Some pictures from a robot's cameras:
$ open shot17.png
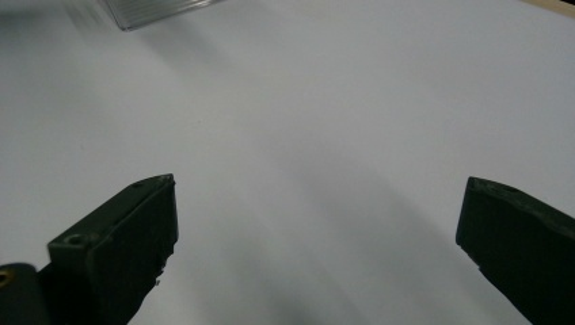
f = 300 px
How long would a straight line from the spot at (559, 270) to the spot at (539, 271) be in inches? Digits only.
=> 0.2
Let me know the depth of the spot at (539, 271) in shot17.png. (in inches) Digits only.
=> 2.6
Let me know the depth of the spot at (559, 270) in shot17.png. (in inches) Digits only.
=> 2.4
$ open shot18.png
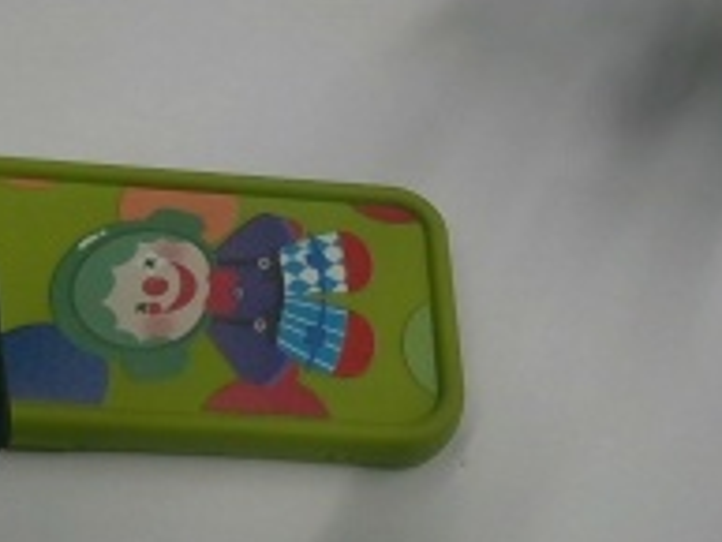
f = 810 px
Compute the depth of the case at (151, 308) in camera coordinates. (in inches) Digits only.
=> 7.5
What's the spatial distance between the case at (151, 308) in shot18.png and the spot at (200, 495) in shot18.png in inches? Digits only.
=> 1.8
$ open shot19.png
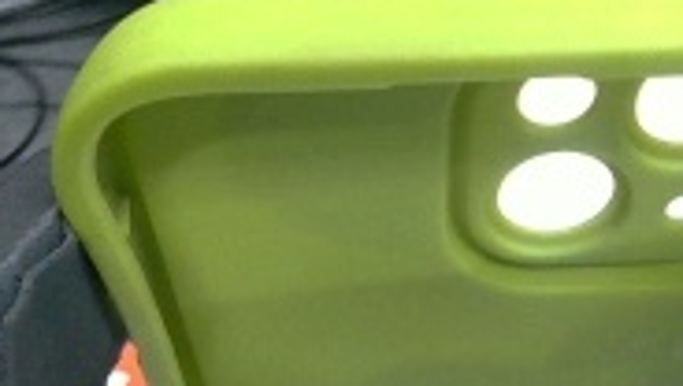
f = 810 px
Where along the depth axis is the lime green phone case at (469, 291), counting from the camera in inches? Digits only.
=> 3.4
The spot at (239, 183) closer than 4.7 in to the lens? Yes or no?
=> yes
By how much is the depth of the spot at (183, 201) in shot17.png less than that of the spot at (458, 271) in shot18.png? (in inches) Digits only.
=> 1.9
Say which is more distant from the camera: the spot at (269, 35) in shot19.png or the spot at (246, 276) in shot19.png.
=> spot at (246, 276) in shot19.png
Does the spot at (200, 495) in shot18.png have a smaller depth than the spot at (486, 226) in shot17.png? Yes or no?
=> no
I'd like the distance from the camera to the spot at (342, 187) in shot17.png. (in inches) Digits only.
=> 7.1
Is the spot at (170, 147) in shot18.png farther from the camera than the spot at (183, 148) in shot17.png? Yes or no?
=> yes
